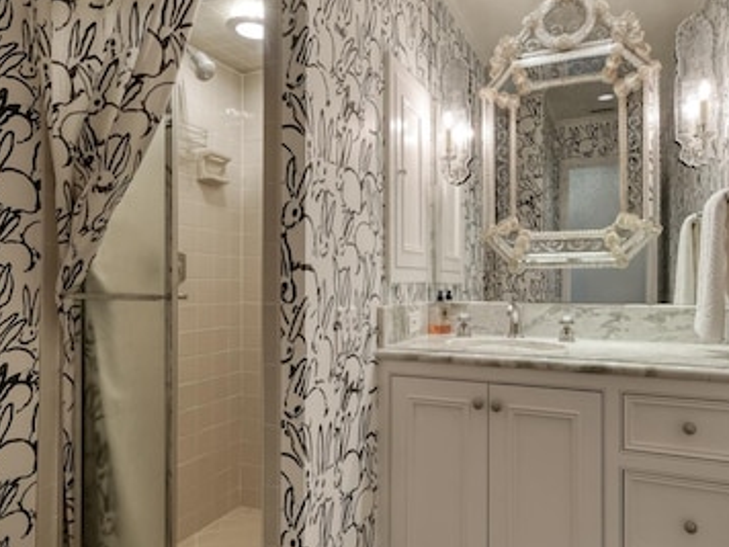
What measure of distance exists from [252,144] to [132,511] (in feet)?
6.01

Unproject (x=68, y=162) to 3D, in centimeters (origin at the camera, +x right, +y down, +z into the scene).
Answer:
(-89, -33, 165)

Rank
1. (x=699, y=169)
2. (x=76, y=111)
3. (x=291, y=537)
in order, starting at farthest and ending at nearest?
(x=699, y=169)
(x=76, y=111)
(x=291, y=537)

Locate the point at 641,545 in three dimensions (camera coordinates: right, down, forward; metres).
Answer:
(0.74, 0.73, 1.47)

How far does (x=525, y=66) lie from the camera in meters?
2.24

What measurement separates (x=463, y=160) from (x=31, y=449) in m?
1.91

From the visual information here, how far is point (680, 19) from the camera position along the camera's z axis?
207 centimetres

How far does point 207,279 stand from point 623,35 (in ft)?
6.81

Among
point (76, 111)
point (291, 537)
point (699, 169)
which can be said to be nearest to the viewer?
point (291, 537)

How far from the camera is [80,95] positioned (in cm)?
163

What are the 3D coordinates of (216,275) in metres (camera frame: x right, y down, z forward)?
(-0.74, 0.01, 2.72)

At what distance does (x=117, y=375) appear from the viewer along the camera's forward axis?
1778 mm

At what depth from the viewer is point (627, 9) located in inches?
82.4

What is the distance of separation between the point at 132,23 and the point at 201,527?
213 centimetres

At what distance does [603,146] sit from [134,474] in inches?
80.7

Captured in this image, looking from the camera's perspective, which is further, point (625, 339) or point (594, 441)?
point (625, 339)

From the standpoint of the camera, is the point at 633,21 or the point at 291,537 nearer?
the point at 291,537

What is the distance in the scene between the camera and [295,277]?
1.40 metres

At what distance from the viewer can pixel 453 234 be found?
2.33 m

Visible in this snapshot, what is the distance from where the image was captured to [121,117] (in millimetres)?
1541

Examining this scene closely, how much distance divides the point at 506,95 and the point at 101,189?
5.31ft

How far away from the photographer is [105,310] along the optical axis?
1793mm
